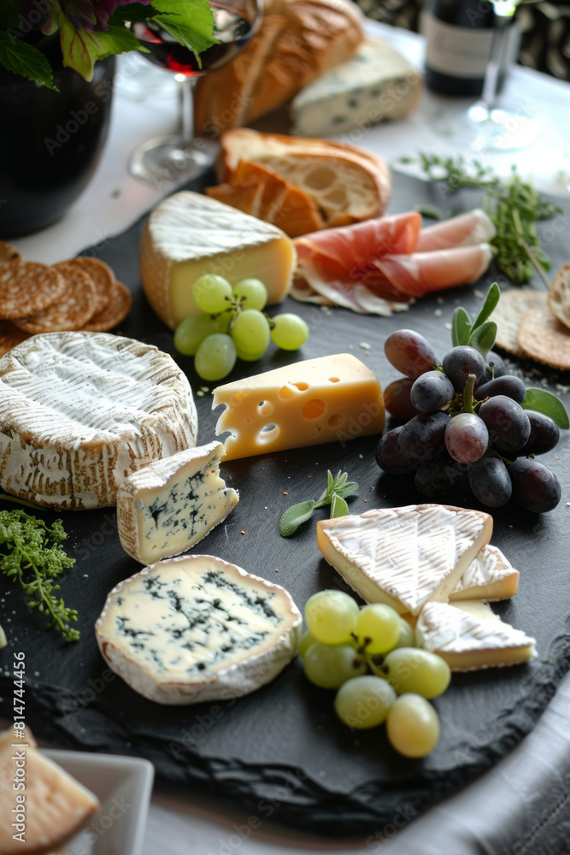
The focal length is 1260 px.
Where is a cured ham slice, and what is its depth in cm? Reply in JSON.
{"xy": [436, 268], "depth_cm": 74.3}
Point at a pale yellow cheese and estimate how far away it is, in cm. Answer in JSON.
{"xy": [301, 406], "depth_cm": 63.4}
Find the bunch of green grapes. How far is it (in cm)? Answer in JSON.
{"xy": [374, 669], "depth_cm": 50.9}
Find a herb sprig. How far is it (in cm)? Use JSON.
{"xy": [502, 211], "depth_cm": 78.6}
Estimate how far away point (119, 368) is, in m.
0.62
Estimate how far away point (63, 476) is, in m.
0.59
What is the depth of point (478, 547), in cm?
56.3
